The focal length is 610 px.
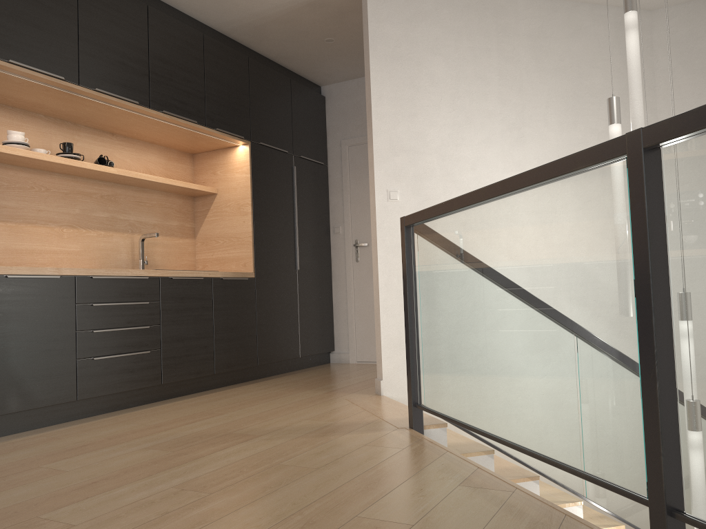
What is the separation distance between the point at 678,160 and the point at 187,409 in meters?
3.03

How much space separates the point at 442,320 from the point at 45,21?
269 centimetres

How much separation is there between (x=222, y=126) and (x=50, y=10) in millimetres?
1446

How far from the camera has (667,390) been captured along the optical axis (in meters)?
1.41

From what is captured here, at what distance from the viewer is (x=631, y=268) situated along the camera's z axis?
151 cm

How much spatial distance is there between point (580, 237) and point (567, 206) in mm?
105

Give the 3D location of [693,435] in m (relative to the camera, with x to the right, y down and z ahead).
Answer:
(0.74, 0.37, 1.34)

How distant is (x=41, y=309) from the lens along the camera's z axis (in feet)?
10.5

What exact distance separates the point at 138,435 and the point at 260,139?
2.78m

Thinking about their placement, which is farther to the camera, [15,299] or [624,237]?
[15,299]

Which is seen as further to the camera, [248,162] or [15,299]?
[248,162]

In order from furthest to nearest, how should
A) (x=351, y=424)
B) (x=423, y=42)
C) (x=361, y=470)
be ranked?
(x=423, y=42), (x=351, y=424), (x=361, y=470)

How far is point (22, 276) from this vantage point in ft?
10.2

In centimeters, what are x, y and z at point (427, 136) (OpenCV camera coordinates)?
(49, -85, 403)

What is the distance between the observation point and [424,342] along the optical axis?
2.76 meters

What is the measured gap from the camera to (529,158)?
13.9 ft

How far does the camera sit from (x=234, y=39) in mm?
4847

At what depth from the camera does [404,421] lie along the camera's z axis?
9.97 ft

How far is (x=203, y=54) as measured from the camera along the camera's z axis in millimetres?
4460

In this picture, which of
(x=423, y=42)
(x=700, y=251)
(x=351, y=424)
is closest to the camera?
(x=700, y=251)

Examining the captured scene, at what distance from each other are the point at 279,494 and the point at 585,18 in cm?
404

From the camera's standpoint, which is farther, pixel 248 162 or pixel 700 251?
pixel 248 162

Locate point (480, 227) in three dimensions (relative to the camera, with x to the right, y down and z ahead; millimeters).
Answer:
(465, -135, 2237)
